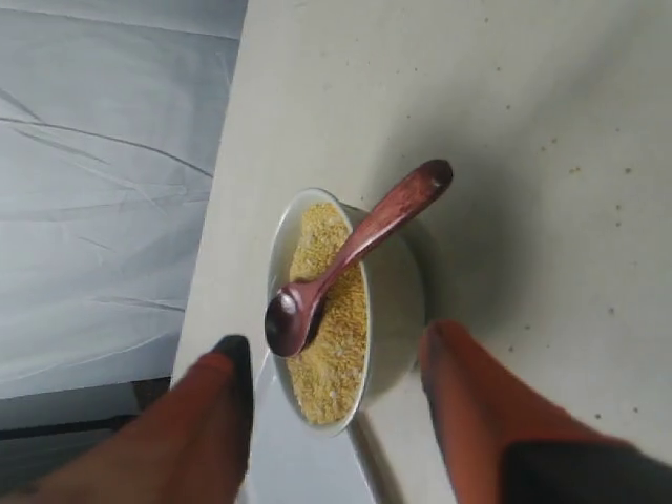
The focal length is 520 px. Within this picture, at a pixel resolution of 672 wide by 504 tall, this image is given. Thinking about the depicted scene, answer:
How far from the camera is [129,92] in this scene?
66.3 cm

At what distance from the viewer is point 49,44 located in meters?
0.593

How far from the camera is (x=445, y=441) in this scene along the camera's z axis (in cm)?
10.9

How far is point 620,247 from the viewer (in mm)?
179

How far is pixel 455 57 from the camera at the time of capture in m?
0.254

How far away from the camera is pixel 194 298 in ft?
2.414

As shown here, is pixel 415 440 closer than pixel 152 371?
Yes

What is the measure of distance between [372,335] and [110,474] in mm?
160

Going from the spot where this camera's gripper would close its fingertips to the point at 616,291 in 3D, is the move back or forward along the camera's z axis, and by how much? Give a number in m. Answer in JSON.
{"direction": "forward", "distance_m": 0.060}

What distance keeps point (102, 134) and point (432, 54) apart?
551mm

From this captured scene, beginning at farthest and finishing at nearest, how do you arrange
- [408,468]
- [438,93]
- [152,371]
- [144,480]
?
[152,371] > [408,468] > [438,93] > [144,480]

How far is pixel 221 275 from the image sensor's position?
618mm

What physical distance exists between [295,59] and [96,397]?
2.831 ft

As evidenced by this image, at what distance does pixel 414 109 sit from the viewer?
28.2cm

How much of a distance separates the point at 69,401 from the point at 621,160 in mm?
1066

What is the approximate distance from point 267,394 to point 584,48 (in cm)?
38.3

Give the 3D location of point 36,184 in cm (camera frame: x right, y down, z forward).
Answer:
(-39.8, -6.2, 69.7)

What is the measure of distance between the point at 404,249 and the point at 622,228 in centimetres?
10.1

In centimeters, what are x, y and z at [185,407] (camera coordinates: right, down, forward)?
(-2.4, 2.9, 8.5)

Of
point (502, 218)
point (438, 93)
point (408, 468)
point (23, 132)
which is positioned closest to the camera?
point (502, 218)

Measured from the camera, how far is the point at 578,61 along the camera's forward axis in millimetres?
194

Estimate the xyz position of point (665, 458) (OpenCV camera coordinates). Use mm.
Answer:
(105, 73, 166)

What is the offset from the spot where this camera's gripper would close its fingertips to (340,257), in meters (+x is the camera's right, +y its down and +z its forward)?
(0.001, -0.022, 0.107)

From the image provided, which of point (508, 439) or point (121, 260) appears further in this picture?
point (121, 260)

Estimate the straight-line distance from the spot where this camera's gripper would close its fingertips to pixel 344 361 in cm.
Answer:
14.1

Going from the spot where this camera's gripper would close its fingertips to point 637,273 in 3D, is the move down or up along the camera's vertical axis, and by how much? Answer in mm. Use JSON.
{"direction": "up", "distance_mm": 20}

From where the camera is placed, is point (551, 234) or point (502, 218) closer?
point (551, 234)
